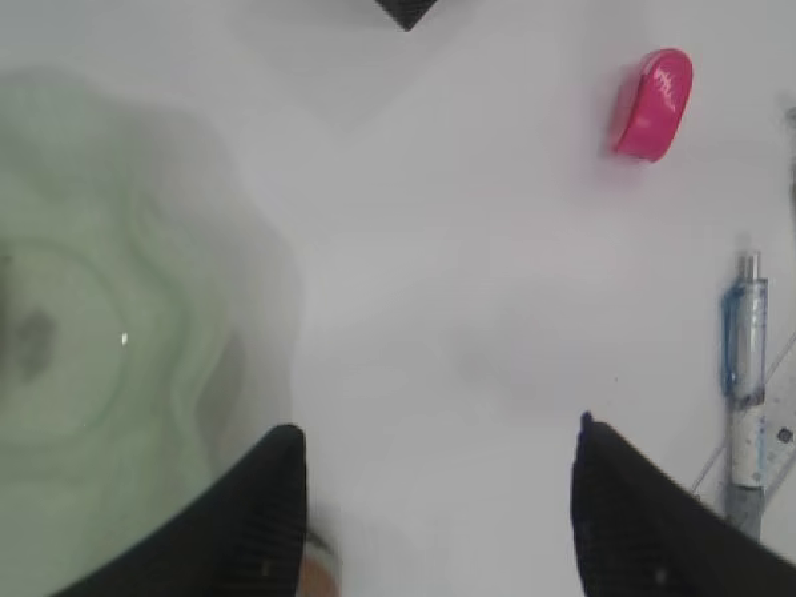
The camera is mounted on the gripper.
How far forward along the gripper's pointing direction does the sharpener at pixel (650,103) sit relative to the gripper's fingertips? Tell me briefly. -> Roughly 5.8 in.
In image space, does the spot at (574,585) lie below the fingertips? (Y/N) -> Y.
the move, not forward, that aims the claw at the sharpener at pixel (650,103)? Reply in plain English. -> 3.1 in to the right and 2.1 in up, then it's aligned.
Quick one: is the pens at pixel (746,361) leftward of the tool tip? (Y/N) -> N
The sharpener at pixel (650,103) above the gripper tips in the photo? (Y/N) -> Y.
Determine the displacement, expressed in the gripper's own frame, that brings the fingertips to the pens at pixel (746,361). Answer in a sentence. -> Using the gripper's own axes, the move from the fingertips to the pens at pixel (746,361) is 4.9 in to the right, 1.8 in down and 5.5 in forward.
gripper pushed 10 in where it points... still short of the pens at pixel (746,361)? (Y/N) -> N
